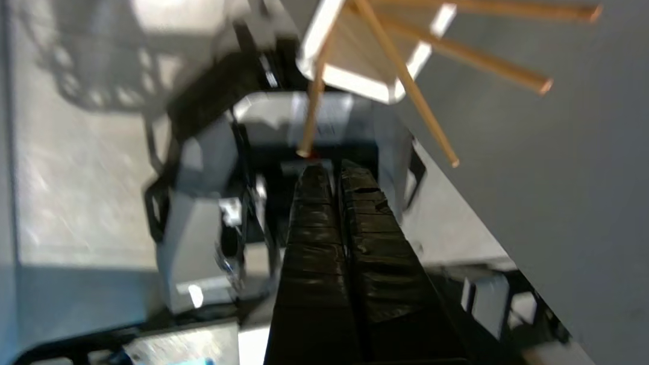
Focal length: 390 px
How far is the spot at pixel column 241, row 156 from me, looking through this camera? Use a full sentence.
The spot at pixel column 241, row 156 appears at a camera distance of 0.645 m.
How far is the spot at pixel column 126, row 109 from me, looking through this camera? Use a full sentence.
The spot at pixel column 126, row 109 appears at a camera distance of 0.793 m.
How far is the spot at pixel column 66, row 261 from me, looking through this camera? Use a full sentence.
The spot at pixel column 66, row 261 appears at a camera distance of 1.014 m.
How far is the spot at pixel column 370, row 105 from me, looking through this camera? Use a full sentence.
The spot at pixel column 370, row 105 appears at a camera distance of 0.680 m.
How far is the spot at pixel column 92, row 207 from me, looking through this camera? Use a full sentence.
The spot at pixel column 92, row 207 appears at a camera distance of 0.932 m.
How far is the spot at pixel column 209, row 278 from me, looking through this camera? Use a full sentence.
The spot at pixel column 209, row 278 appears at a camera distance of 0.841 m.
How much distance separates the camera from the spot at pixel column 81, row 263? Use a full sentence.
The range from the camera to the spot at pixel column 81, row 263 is 1.029 m.
